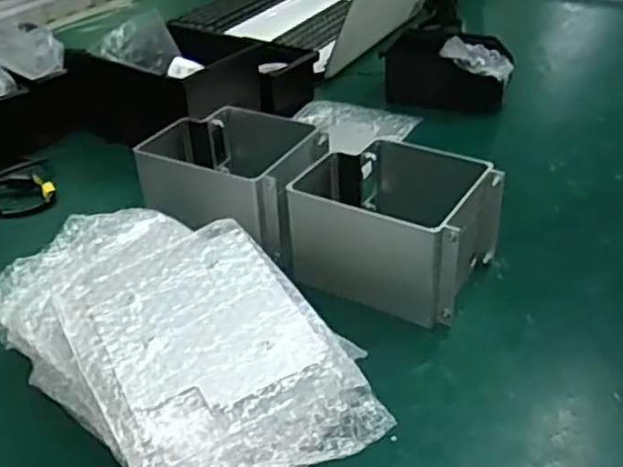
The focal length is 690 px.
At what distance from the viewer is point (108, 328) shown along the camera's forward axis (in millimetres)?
478

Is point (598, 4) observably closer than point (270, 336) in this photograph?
No

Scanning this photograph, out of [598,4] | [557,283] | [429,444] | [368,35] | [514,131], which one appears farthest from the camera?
[598,4]

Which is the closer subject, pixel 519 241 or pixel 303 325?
pixel 303 325

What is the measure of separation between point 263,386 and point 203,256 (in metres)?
0.132

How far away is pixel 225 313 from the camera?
481mm

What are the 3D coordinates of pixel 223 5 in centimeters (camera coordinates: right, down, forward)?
(-17.7, -45.7, 138.6)

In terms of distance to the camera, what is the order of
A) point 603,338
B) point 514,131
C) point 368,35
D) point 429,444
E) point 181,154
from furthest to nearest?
point 368,35 > point 514,131 > point 181,154 > point 603,338 > point 429,444

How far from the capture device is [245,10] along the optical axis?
1327mm

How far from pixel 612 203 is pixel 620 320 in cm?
19.4

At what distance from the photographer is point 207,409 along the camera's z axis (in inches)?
16.93

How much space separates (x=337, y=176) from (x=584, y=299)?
25.5 cm

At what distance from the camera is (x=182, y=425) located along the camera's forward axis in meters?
0.426

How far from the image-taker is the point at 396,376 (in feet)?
1.819

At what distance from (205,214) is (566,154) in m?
0.450

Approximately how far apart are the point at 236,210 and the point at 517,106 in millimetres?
507

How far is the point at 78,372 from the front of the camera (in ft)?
1.524

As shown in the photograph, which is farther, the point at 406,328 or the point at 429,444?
the point at 406,328

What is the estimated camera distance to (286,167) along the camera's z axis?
0.702 meters

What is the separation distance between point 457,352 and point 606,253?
0.662 ft

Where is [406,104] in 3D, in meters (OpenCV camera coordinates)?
(0.132, -0.181, 0.959)

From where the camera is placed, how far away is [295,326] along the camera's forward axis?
18.50 inches

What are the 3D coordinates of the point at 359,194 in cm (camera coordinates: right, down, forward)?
(4.8, -3.8, 68.0)
